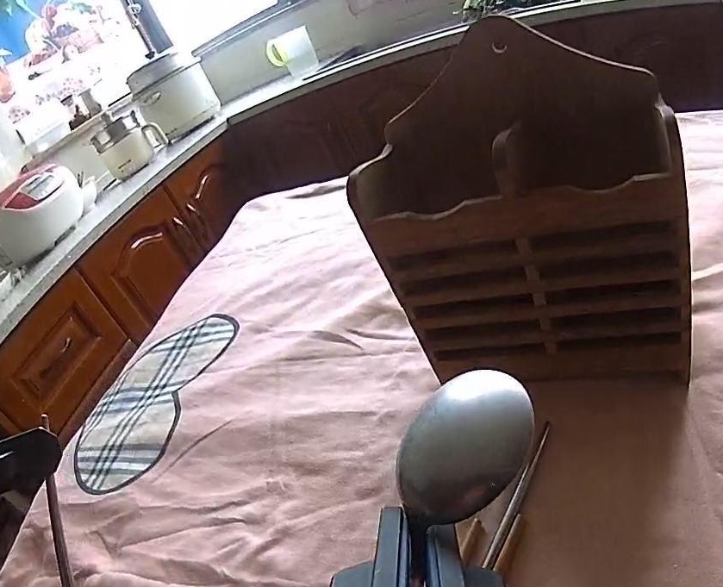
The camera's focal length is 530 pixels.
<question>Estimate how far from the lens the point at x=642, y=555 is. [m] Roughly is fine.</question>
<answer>0.17 metres.</answer>
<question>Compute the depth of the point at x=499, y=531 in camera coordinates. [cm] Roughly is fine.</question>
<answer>Close to 21 centimetres.</answer>
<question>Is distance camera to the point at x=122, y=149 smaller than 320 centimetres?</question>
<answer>yes</answer>
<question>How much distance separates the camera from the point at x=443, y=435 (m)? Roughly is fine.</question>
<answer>The point at x=443, y=435 sits about 0.11 metres away.</answer>
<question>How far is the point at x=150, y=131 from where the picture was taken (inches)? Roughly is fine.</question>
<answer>Its depth is about 62 inches.</answer>
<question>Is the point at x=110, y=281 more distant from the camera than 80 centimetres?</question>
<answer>yes</answer>
